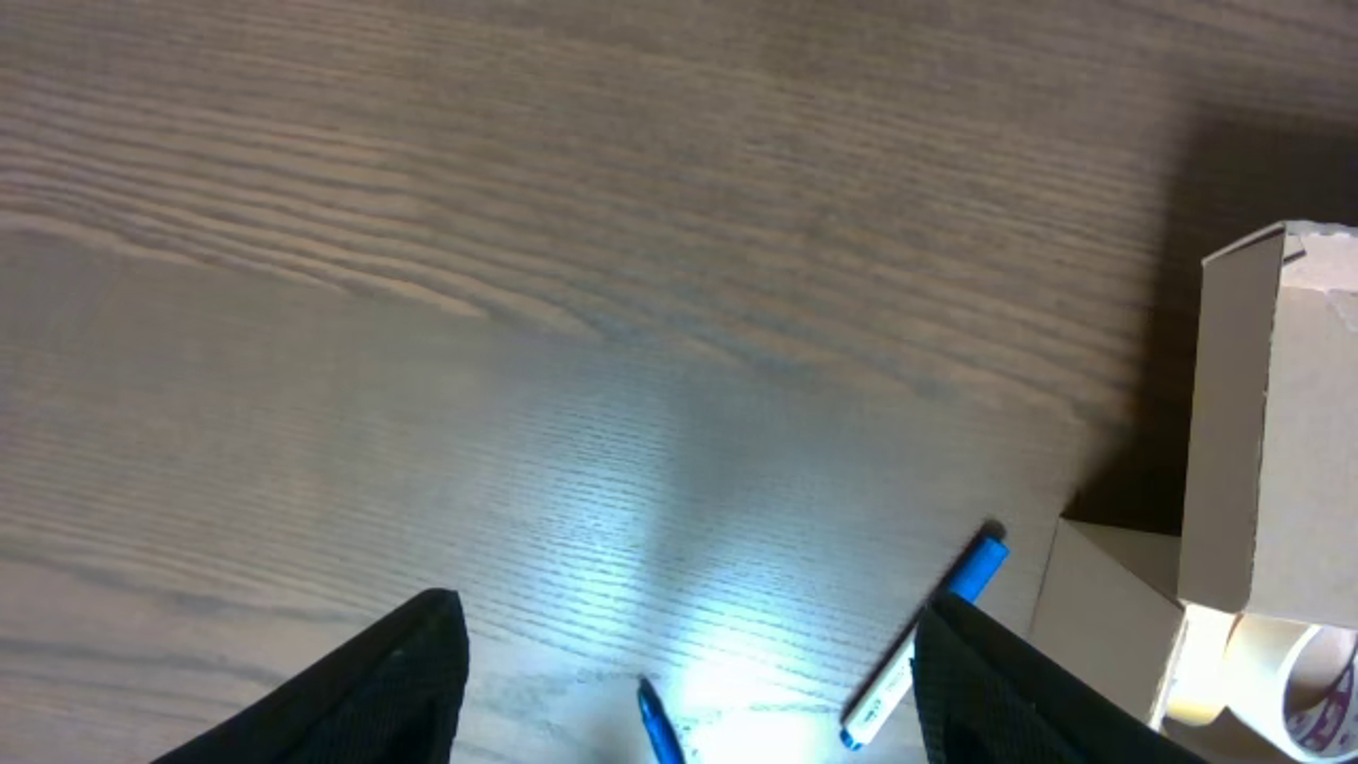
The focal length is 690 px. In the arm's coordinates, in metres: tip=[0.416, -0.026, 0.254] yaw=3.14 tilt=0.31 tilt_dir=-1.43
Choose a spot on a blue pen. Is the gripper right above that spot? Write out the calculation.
Blue pen: pixel (652, 709)
Going straight down, the gripper lands at: (705, 375)
Error right in the image ≈ -0.028 m
Error up in the image ≈ -0.189 m
Image right, in the arm's axes = (cos(yaw), sin(yaw)) = (cos(3.14), sin(3.14)) = (-1.000, 0.002)
Image up, in the arm's axes = (-sin(yaw), cos(yaw)) = (-0.002, -1.000)
Move = error right × image right + error up × image up = -0.028 × (-1.000, 0.002) + (-0.189) × (-0.002, -1.000) = (0.028, 0.189) m
New position = tip + move = (0.416, -0.026) + (0.028, 0.189) = (0.444, 0.163) m
Distance to move = √(0.028² + 0.189²) = 0.191 m
Lined up (within 0.02 m)? 0.191 ≥ 0.02, so no
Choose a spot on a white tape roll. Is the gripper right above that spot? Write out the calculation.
White tape roll: pixel (1265, 654)
Going straight down, the gripper lands at: (705, 375)
Error right in the image ≈ 0.266 m
Error up in the image ≈ -0.123 m
Image right, in the arm's axes = (cos(yaw), sin(yaw)) = (cos(3.14), sin(3.14)) = (-1.000, 0.002)
Image up, in the arm's axes = (-sin(yaw), cos(yaw)) = (-0.002, -1.000)
Move = error right × image right + error up × image up = 0.266 × (-1.000, 0.002) + (-0.123) × (-0.002, -1.000) = (-0.266, 0.124) m
New position = tip + move = (0.416, -0.026) + (-0.266, 0.124) = (0.150, 0.098) m
Distance to move = √((-0.266)² + 0.124²) = 0.293 m
Lined up (within 0.02 m)? 0.293 ≥ 0.02, so no
